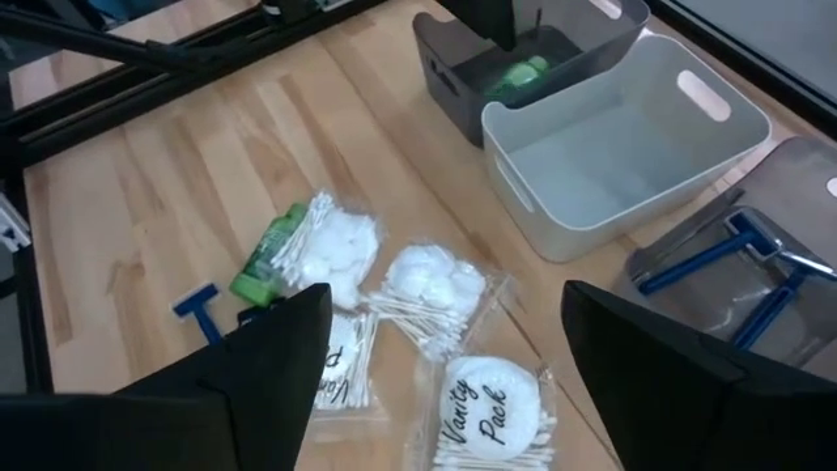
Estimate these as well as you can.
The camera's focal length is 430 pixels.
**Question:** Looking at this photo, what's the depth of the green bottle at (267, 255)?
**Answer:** Approx. 37.1 centimetres.

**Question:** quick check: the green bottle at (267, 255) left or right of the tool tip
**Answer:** Left.

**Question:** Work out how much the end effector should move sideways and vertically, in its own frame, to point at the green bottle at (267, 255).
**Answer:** Left 14.1 centimetres and down 9.3 centimetres.

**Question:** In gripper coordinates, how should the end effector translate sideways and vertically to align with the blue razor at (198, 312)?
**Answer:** Left 20.5 centimetres and down 14.1 centimetres.

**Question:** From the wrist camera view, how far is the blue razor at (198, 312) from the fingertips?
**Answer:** Approx. 33.9 centimetres.

